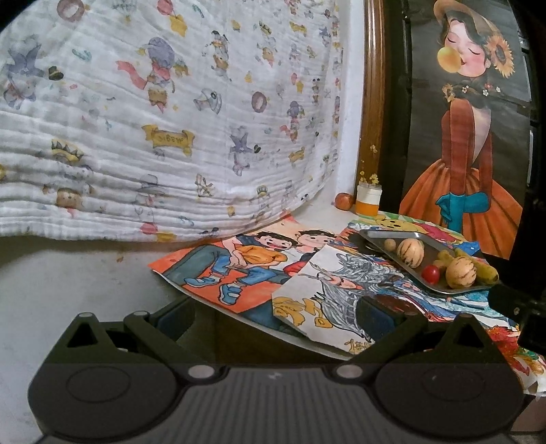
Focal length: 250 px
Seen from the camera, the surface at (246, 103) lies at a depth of 33.8 centimeters.
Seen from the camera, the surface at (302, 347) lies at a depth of 20.1 centimeters.
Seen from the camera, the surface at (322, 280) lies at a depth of 32.1 centimeters.
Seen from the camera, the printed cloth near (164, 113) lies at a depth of 23.7 centimeters.
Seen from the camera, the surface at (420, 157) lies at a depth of 90.9 centimeters.
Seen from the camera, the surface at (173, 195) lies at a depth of 28.3 centimeters.
